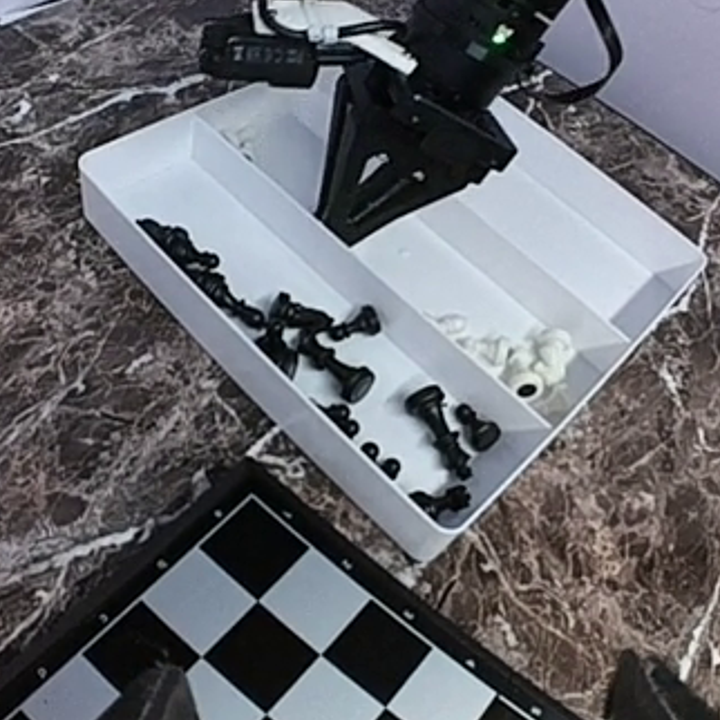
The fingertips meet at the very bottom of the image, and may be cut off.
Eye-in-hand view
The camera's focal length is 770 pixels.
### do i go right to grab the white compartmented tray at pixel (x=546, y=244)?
Yes.

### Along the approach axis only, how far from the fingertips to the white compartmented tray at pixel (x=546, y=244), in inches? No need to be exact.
15

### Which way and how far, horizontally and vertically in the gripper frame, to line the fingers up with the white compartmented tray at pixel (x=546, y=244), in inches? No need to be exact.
right: 4, down: 3

